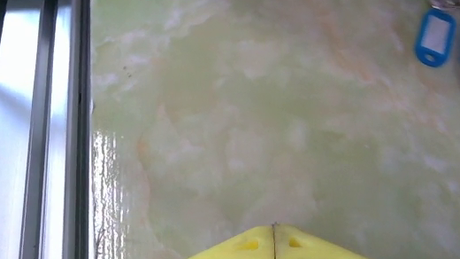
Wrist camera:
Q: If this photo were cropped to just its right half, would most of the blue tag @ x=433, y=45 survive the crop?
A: yes
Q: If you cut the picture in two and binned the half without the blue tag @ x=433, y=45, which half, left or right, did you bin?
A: left
